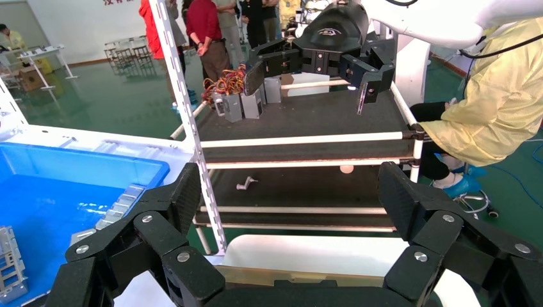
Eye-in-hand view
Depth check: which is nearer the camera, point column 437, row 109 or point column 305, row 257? point column 305, row 257
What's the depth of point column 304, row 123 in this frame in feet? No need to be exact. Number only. 4
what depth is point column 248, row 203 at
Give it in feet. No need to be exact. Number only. 5
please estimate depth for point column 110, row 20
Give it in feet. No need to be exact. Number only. 17
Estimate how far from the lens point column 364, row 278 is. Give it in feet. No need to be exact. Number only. 2
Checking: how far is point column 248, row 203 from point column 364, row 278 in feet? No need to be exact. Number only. 3
